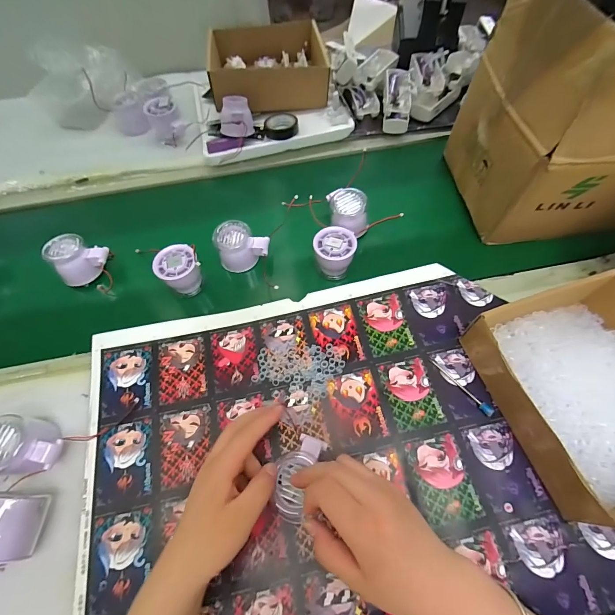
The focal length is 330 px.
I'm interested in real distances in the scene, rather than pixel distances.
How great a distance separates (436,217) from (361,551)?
0.470 m

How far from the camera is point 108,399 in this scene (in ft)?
1.322

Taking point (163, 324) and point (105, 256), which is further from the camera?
point (105, 256)

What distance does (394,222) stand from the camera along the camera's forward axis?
0.555 metres

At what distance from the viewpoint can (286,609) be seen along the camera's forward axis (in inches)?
12.03

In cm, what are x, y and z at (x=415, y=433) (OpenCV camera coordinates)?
(12.1, 14.0, 37.2)

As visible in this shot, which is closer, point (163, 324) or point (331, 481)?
point (331, 481)

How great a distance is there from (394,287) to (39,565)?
1.621 ft

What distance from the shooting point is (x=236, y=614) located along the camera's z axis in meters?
0.306

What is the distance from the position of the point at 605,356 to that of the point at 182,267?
19.80 inches

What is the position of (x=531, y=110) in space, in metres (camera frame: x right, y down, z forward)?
(0.252, -0.222, 0.375)

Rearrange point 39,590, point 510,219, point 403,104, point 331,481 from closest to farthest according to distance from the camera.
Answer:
1. point 331,481
2. point 39,590
3. point 510,219
4. point 403,104

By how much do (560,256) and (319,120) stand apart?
18.01 inches

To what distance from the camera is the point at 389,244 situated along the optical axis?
570 millimetres

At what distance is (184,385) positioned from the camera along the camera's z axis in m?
0.411

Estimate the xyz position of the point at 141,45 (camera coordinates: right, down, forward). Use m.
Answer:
(-0.392, -0.620, 0.789)

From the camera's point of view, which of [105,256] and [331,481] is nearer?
[331,481]

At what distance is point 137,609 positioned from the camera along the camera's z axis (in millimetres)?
252

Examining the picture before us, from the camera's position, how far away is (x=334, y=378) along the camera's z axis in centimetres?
40.8

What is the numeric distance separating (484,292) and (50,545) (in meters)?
0.570

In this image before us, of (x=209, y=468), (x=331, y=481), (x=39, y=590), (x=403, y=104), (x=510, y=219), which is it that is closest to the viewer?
(x=331, y=481)

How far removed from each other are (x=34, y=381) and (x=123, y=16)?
80.2 centimetres

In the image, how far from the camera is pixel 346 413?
0.388 metres
